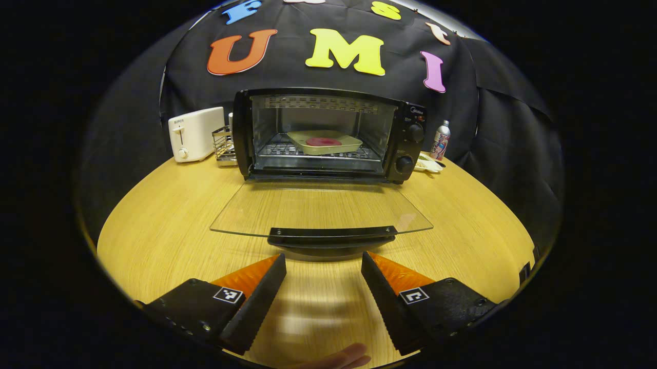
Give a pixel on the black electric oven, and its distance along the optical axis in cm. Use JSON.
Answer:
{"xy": [403, 134], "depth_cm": 23.9}

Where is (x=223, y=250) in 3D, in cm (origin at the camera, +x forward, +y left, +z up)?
(15.2, 12.2, -8.5)

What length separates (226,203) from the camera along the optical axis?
22.7cm

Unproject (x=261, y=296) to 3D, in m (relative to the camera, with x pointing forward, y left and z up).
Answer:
(0.077, 0.042, -0.080)

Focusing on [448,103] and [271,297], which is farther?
[448,103]

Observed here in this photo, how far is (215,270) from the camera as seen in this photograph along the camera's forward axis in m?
0.13

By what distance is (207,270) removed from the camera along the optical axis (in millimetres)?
122

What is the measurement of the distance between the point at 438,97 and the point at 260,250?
900mm

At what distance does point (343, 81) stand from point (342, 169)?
18.03 inches

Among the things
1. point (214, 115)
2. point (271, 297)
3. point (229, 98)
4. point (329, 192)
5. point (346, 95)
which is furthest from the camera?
point (229, 98)

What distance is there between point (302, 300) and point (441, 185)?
1.308 feet

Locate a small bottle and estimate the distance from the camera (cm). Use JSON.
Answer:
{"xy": [440, 139], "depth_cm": 45.9}

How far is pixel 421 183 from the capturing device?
338mm

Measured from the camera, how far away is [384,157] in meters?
0.28

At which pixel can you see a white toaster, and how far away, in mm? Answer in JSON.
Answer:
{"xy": [192, 134], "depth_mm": 287}

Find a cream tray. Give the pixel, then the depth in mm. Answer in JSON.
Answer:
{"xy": [328, 150], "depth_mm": 293}

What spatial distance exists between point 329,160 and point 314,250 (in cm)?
19.1

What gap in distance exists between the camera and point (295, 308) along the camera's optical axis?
109mm

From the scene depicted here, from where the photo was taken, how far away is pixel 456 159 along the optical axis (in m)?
0.70

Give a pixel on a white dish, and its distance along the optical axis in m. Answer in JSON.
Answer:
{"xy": [427, 163], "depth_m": 0.415}

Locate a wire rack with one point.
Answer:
(224,146)

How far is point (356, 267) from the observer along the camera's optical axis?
0.16 meters

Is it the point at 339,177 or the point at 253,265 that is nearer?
the point at 253,265
